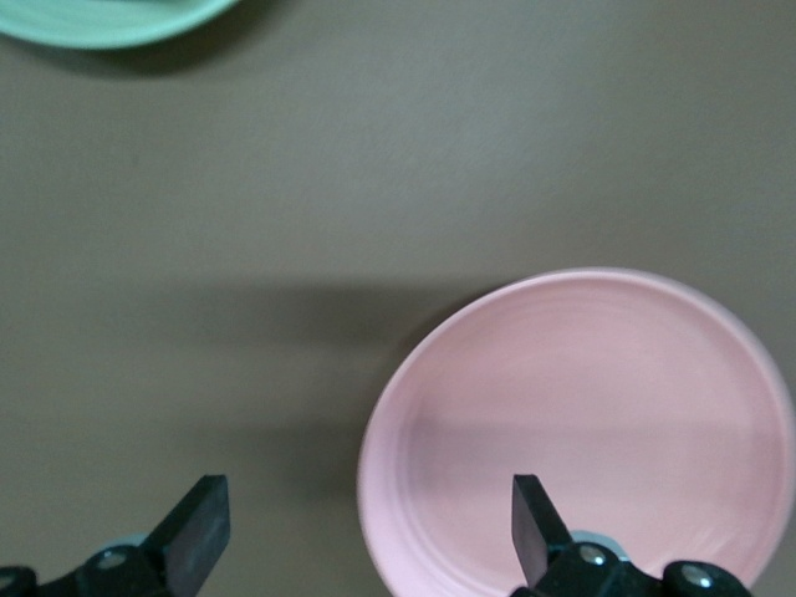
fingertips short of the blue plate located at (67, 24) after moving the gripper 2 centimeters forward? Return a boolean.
True
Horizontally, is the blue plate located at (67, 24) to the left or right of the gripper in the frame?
Left.
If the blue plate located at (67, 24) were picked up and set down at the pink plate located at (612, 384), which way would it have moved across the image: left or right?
Right.
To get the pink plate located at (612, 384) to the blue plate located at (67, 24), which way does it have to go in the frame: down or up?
Up.
